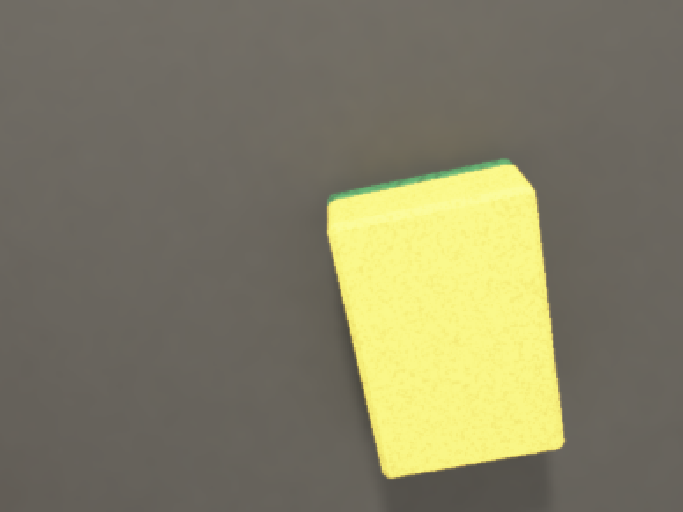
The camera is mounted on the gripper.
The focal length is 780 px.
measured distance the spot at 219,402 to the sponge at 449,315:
9.6 cm.
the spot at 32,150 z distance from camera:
24.3 cm.
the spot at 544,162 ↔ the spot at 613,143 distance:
2.2 cm.
